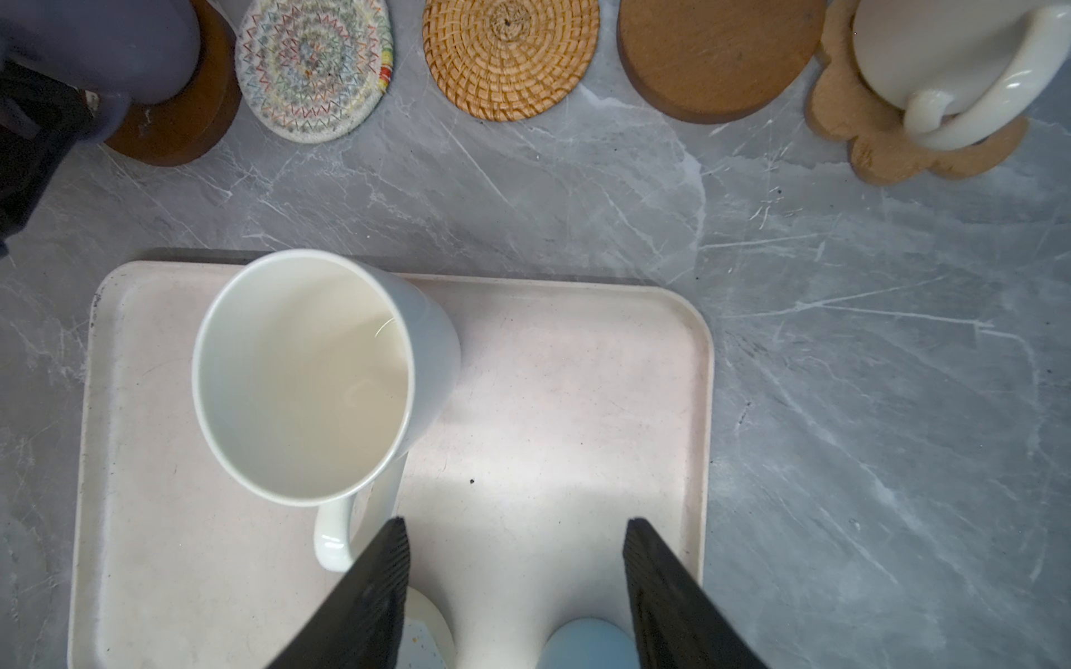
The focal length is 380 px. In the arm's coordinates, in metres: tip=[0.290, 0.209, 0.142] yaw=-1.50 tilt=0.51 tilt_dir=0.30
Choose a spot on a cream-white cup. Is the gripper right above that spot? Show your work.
Cream-white cup: at (295, 391)
Where the gripper would land: (547, 423)
Offset right in the image ≈ -0.109 m
Offset up in the image ≈ 0.025 m
Image right, in the arm's axes = (cos(yaw), sin(yaw)) = (cos(-1.50), sin(-1.50)) = (0.071, -0.997)
Image up, in the arm's axes = (-sin(yaw), cos(yaw)) = (0.997, 0.071)
Move = offset right × image right + offset up × image up = -0.109 × (0.071, -0.997) + 0.025 × (0.997, 0.071) = (0.017, 0.110) m
Goal = tip + move = (0.290, 0.209) + (0.017, 0.110) = (0.307, 0.319) m
Length of the move = √(0.017² + 0.110²) = 0.111 m
Lined up (within 0.02 m)? 0.111 ≥ 0.02, so no
